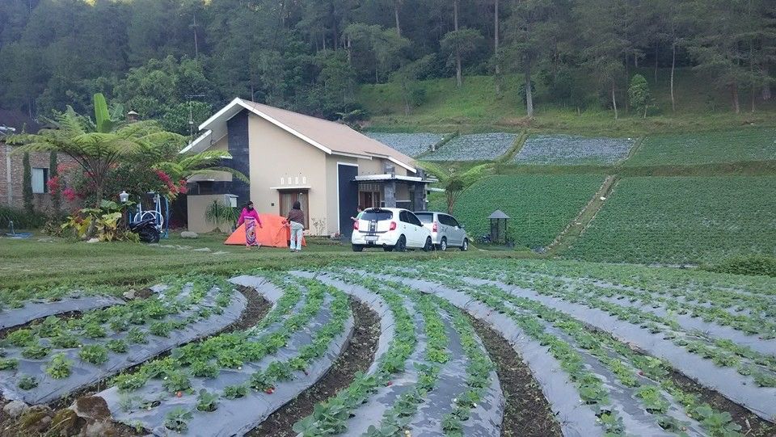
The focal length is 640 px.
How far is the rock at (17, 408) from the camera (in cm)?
516.0
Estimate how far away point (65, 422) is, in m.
4.62
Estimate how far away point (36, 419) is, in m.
4.76
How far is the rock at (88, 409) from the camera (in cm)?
468.0
